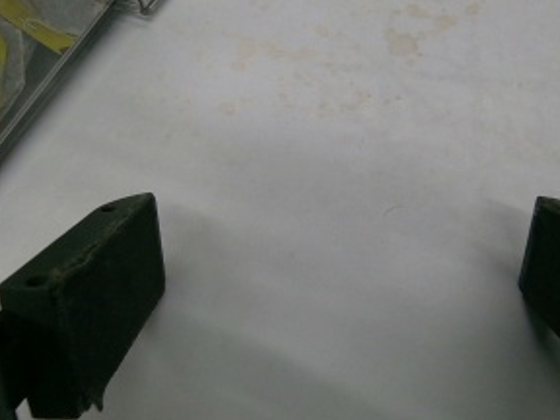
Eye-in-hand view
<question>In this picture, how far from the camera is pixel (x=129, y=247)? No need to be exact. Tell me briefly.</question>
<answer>Roughly 8 cm.</answer>
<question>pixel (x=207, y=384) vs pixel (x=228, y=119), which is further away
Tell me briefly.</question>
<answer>Pixel (x=228, y=119), by depth.</answer>
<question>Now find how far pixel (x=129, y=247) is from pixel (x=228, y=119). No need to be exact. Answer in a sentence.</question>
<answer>It comes to 7 cm.</answer>
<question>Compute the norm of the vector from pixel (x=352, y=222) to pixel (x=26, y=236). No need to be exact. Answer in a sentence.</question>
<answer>That's roughly 8 cm.</answer>
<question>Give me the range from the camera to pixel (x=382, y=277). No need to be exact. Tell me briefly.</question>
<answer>Depth: 11 cm.</answer>
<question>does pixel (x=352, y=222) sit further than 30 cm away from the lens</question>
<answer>No</answer>
